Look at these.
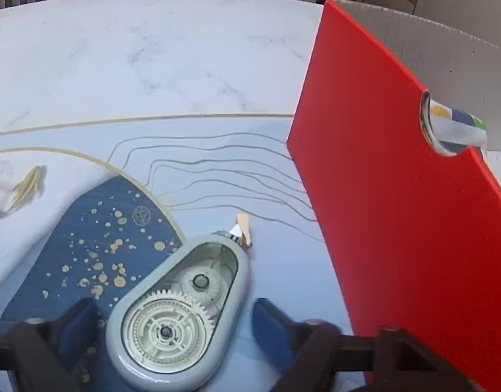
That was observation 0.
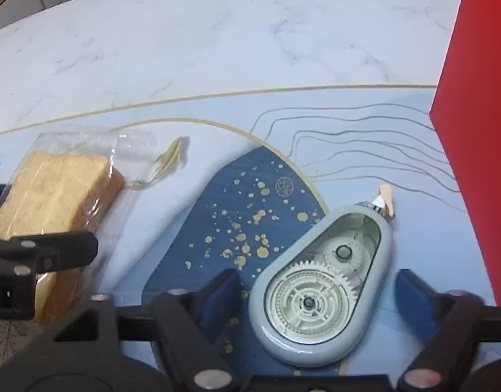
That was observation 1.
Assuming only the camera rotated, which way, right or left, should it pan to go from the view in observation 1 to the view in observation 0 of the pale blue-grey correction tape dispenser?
right

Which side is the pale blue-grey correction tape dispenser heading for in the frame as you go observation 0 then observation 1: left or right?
right

